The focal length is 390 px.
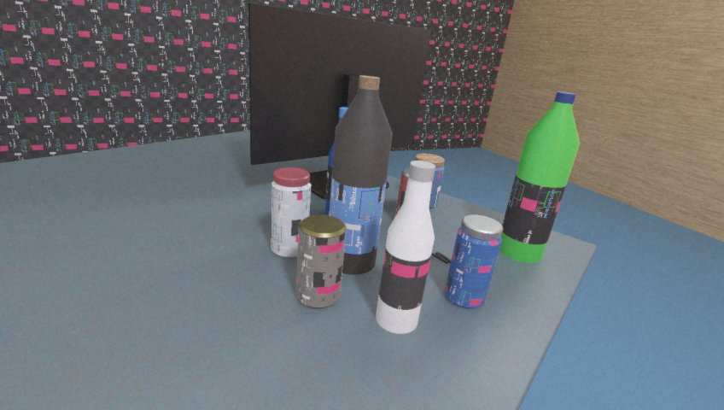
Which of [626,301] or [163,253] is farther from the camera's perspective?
[626,301]

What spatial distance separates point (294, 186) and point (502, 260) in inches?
16.46

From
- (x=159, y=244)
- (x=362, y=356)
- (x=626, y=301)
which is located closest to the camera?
(x=362, y=356)

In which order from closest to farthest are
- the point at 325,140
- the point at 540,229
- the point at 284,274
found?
the point at 284,274 → the point at 540,229 → the point at 325,140

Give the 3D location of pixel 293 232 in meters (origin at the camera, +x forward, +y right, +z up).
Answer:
(0.647, -0.115, -0.046)

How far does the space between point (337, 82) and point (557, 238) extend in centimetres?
61.0

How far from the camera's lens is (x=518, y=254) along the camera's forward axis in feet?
2.425

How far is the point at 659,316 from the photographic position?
1819mm

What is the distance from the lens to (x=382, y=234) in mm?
788

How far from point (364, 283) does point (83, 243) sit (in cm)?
47.6

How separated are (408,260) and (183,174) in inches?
28.74

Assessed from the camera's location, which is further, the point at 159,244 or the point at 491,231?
the point at 159,244

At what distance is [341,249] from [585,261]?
531 millimetres

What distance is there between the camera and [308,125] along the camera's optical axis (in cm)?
90.0

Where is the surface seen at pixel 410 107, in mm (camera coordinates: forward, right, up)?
(1092, 136, 276)

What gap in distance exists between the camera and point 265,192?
0.927m

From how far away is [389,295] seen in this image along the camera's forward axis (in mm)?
508

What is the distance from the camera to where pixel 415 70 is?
1.052 meters

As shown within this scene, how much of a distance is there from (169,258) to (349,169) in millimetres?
334

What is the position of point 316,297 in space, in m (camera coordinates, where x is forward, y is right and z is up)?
(0.543, -0.064, -0.130)

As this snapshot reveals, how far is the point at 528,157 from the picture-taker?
0.688 metres

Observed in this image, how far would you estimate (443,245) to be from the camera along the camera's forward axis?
0.771 meters
